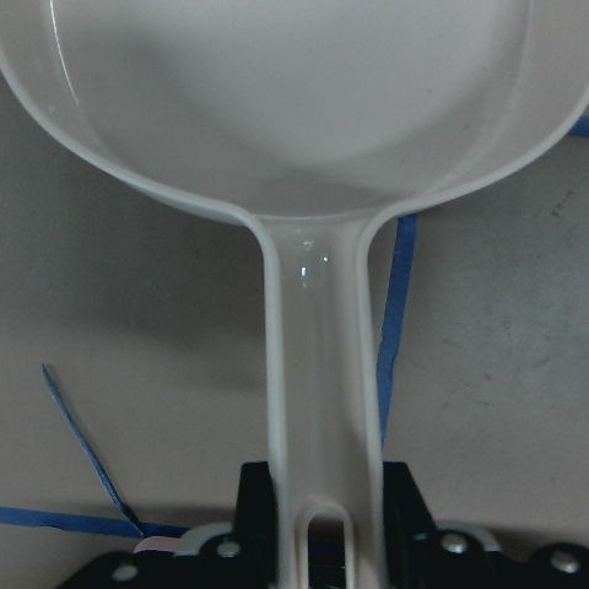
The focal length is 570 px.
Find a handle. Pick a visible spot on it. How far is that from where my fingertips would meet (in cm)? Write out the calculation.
Where the fingertips would meet: pixel (323, 500), depth ≈ 16.0 cm
Handle: pixel (323, 422), depth ≈ 15.7 cm
Forward = object depth - fingertip depth = 15.7 - 16.0 = -0.3 cm
Right of the fingertips ≈ 0.0 cm
Down from the fingertips ≈ -2.3 cm
Straight-line distance = sqrt(forward^2 + right^2 + down^2) = sqrt((-0.3)^2 + 0.0^2 + (-2.3)^2) = 2.3 cm
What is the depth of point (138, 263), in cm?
28.1
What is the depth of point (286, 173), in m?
0.225
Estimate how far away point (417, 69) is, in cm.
22.4
